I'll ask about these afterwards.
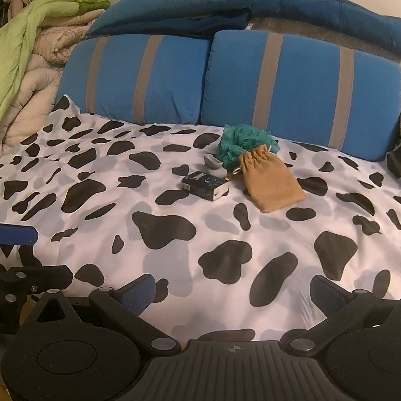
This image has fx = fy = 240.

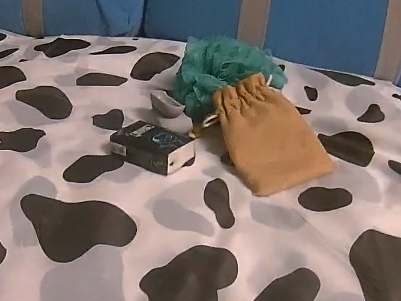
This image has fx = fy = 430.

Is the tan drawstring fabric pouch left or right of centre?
Right.
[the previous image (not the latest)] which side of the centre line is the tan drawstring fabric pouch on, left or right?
Right.
